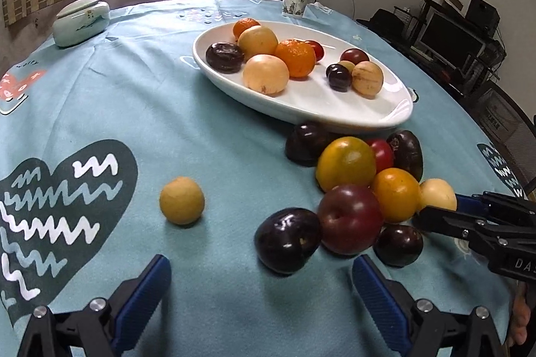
1. If you trim the photo inward from its left edge, which gets cut off first, the dark plum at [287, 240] or the small tan fruit at [181, 198]?
the small tan fruit
2. With the photo rotated by two full turns, is the dark plum to the left or right of the small tan fruit at [181, 198]?
right
3. A shout from the camera bounces off each object. Which of the dark brown fruit at [225, 57] or the small tan fruit at [181, 198] sends its echo back slower?
the dark brown fruit
4. Suppose the photo is turned upside down. Does the small tan fruit at [181, 198] end up nearer the bottom than the dark brown fruit at [225, 57]?
no
5. Is the sign of range_to(the dark brown fruit at [225, 57]) minus range_to(the dark plum) negative or positive?
positive
